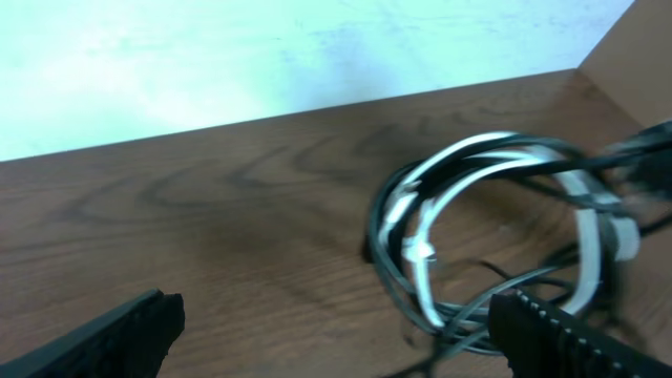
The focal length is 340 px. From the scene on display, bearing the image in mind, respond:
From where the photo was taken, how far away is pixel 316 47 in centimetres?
48.6

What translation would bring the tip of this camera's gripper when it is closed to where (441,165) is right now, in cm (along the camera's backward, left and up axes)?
(-6.6, -5.0, 4.5)

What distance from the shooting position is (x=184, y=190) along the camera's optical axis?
45.5 cm

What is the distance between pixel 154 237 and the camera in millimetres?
410

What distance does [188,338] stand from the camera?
0.36 metres

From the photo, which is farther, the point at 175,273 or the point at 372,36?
the point at 372,36

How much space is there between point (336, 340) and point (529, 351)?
0.34 metres

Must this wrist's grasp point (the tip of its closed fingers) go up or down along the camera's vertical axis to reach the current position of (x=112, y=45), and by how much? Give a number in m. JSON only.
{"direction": "up", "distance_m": 0.192}

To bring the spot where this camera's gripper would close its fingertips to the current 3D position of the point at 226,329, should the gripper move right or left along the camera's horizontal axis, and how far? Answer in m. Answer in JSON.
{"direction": "left", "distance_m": 0.121}

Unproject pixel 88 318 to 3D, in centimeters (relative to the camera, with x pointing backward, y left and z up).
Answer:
(-34.9, 25.8, -13.4)

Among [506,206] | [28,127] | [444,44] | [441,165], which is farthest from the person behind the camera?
[444,44]

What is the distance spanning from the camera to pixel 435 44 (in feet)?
1.91

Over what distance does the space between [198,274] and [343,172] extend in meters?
0.25

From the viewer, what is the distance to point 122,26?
360 millimetres

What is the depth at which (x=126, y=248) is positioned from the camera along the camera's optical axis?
39.7 cm

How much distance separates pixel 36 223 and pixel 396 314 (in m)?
0.44

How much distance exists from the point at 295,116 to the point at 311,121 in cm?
2.8

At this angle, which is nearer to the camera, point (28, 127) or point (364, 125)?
point (28, 127)

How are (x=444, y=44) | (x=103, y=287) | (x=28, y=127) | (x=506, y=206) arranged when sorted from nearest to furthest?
(x=103, y=287)
(x=28, y=127)
(x=506, y=206)
(x=444, y=44)

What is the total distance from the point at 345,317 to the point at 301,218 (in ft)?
0.46

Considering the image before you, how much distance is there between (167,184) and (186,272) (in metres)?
0.13

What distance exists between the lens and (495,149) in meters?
0.15

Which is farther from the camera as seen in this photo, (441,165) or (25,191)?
(25,191)

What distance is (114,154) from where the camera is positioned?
46.3cm

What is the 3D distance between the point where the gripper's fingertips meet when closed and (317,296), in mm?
328

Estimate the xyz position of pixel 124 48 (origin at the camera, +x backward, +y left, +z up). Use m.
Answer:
(-0.380, 0.241, 0.158)

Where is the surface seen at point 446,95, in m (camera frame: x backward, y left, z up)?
(-0.690, -0.219, 0.191)
